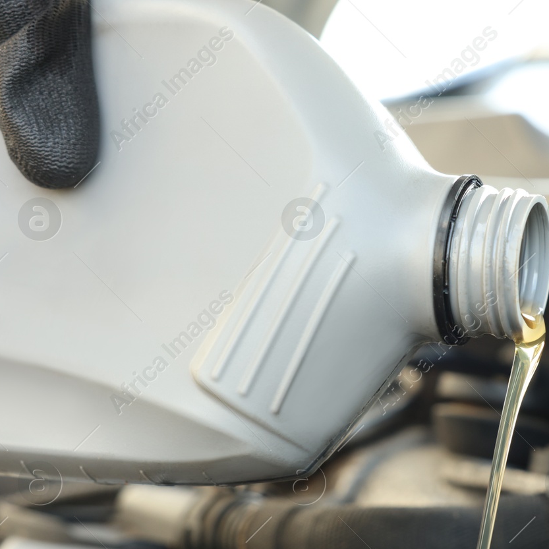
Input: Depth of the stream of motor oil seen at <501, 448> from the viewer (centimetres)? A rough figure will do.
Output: 36 cm
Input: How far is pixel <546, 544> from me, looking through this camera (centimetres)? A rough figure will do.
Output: 41 cm
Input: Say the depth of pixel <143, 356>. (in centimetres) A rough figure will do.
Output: 34 cm
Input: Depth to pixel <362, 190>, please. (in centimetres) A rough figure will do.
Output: 34 cm
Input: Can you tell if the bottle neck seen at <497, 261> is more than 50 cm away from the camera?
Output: no
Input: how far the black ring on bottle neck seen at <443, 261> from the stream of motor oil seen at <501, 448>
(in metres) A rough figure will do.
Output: 0.06 m
